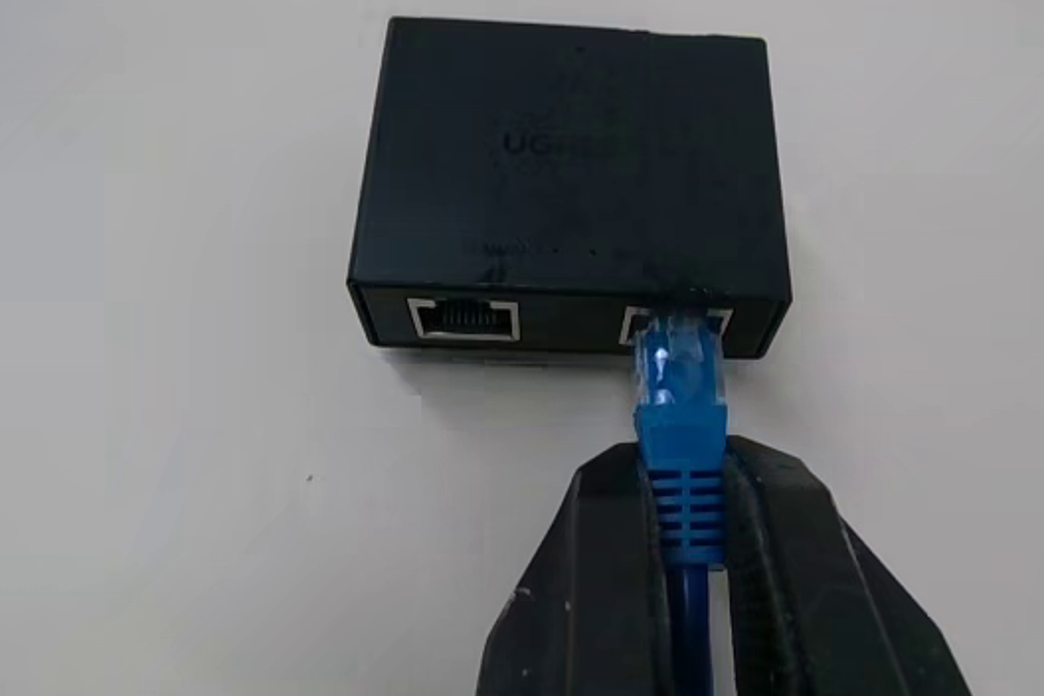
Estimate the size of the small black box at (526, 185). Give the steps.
Physical size ≈ 5.4 cm
Edge pixels: (364, 180), (779, 195)
Apparent size = sqrt((779 - 364)^2 + (195 - 180)^2) = 415 px
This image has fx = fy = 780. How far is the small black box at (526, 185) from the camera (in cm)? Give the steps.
Distance from the camera = focal length * physical size / apparent size = 780 * 5.4 / 415 = 10.1 cm
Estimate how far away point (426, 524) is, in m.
0.104
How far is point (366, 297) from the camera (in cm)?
9.6
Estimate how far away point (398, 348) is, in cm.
11.3
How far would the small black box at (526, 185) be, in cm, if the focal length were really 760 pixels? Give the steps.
Distance from the camera = focal length * physical size / apparent size = 760 * 5.4 / 415 = 9.9 cm
